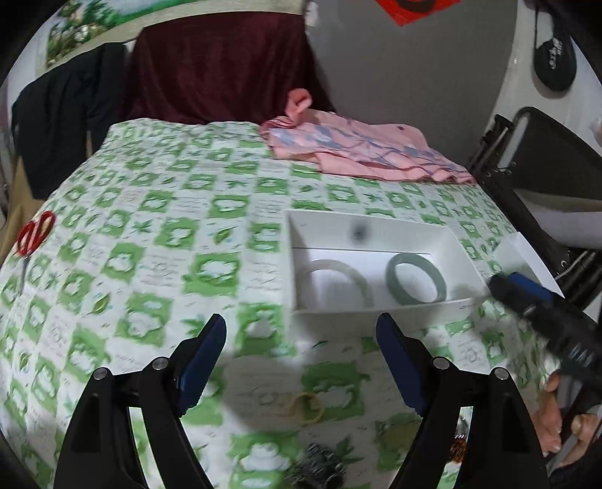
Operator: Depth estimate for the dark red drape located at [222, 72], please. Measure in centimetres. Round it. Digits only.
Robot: 36
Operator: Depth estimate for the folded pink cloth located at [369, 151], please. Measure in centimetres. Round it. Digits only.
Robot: 40
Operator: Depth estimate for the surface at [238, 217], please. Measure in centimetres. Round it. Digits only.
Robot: 23
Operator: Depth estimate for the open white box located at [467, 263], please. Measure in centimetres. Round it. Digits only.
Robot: 19
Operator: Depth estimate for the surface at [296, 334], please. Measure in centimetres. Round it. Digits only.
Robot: 14
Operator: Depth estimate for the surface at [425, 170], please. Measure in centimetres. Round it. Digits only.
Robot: 38
